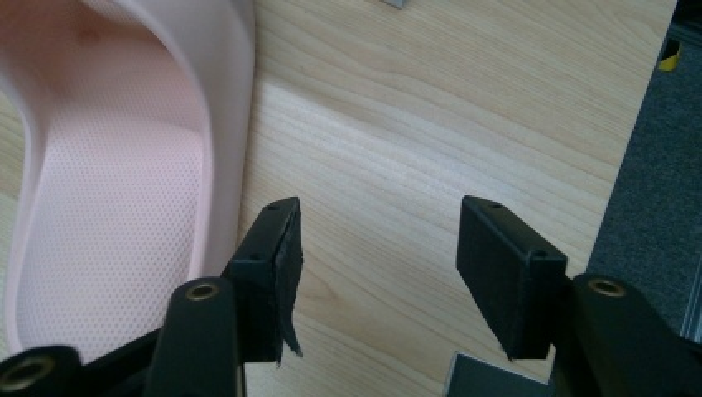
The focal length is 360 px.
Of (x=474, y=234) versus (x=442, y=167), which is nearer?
(x=474, y=234)

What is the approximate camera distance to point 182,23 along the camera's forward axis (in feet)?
0.474

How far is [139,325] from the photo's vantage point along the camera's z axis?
13.6 centimetres

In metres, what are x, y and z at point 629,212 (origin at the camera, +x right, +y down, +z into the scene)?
(0.691, 0.035, 0.883)

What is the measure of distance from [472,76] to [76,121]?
0.206 metres

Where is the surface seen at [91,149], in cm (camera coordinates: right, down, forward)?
(-11.6, -2.2, 16.1)

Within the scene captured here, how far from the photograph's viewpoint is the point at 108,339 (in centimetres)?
13.3

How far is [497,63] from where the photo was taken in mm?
213

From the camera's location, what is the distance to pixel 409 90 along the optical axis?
0.675ft

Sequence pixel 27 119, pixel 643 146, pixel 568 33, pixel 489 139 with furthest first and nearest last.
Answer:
1. pixel 643 146
2. pixel 568 33
3. pixel 489 139
4. pixel 27 119

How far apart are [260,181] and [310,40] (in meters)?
0.093

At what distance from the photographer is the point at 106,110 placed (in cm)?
17.0

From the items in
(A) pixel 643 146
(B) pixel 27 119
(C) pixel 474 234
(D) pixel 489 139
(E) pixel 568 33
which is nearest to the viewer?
(C) pixel 474 234

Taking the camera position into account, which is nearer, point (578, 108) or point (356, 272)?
point (356, 272)

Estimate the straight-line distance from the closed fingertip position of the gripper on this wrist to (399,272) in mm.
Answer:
70

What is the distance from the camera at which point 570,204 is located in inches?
7.35

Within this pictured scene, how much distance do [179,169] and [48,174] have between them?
2.21 inches

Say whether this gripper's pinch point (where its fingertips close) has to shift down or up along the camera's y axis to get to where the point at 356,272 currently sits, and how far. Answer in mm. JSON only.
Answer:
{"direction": "down", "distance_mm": 29}

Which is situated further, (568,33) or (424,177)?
(568,33)

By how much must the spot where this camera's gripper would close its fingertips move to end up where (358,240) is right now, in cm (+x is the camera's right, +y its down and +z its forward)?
(-0.5, 1.5, 6.6)

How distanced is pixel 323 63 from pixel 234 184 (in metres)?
0.091

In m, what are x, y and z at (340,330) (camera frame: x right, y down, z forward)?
(-0.005, 0.061, 0.166)

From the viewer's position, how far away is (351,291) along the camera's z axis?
0.562 feet

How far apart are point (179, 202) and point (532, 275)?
0.137m

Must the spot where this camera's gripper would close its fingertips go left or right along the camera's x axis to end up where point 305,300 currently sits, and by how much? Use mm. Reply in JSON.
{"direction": "left", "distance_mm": 30}

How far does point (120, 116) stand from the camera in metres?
0.170

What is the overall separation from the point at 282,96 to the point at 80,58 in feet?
0.337
